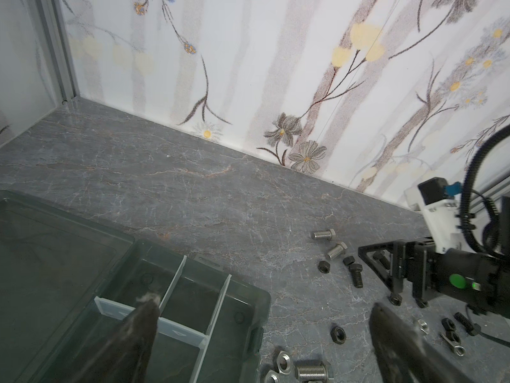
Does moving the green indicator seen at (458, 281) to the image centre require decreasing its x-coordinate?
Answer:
yes
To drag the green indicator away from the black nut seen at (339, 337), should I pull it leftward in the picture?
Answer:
no
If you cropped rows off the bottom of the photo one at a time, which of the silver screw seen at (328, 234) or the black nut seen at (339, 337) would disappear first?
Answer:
the black nut
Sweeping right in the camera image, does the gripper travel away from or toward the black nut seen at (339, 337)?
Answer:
toward
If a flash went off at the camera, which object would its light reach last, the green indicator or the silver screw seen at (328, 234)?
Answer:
the silver screw
